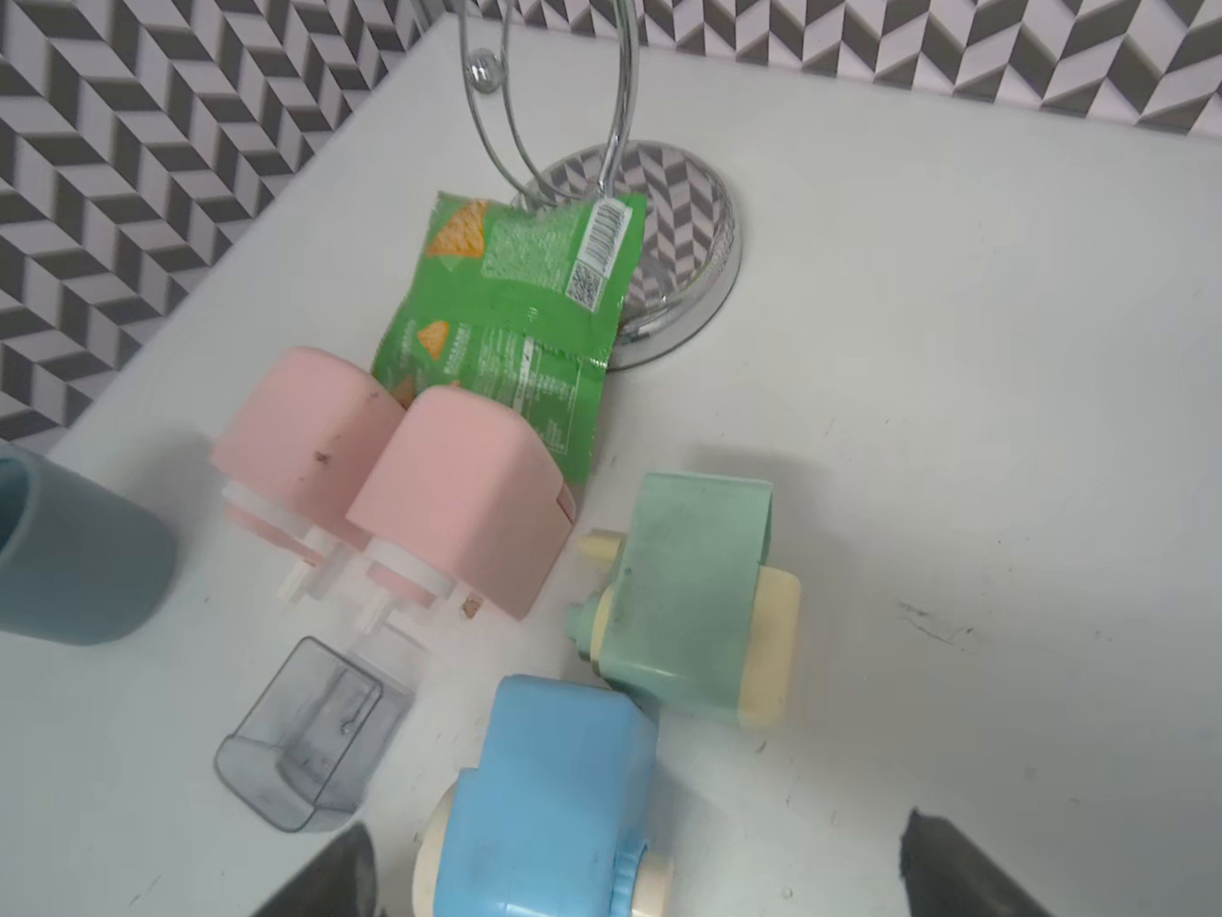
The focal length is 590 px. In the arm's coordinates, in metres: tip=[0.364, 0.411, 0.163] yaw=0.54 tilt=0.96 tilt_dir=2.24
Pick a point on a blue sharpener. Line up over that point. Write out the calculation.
Blue sharpener: at (547, 824)
Spot straight below the gripper: (676, 845)
Offset right in the picture ≈ -0.038 m
Offset up in the picture ≈ 0.005 m
Picture right, in the arm's axes = (cos(yaw), sin(yaw)) = (cos(0.54), sin(0.54)) = (0.858, 0.514)
Picture up, in the arm's axes = (-sin(yaw), cos(yaw)) = (-0.514, 0.858)
Move = offset right · picture right + offset up · picture up = -0.038 · (0.858, 0.514) + 0.005 · (-0.514, 0.858) = (-0.035, -0.015) m
Target = tip + move = (0.364, 0.411) + (-0.035, -0.015) = (0.329, 0.396) m
Length of the move = √((-0.035)² + (-0.015)²) = 0.038 m
Lined up before moving (within 0.02 m)? 0.038 ≥ 0.02, so no
